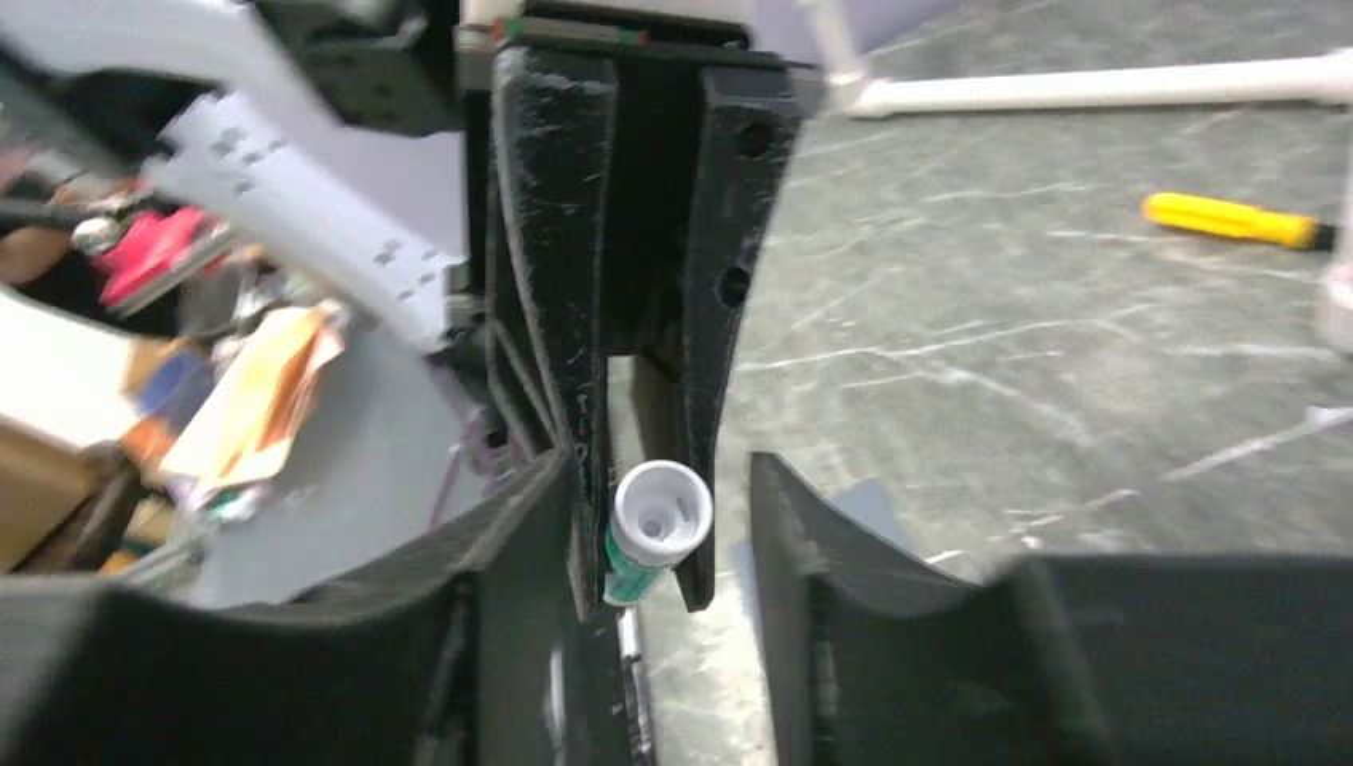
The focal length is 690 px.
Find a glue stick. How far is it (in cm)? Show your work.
Pixel: (664, 501)
Endpoints: (610, 524), (696, 547)
Size in the image = sqrt((696 - 610)^2 + (547 - 524)^2) = 89 px
Real size ≈ 1.8 cm
Depth = focal length * real size / size in the image = 690 * 1.8 / 89 = 14.0 cm
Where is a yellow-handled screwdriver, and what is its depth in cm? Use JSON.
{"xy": [1181, 211], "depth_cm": 43.8}
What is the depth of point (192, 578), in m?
0.740
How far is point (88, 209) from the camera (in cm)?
120.6
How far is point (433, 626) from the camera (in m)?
0.070
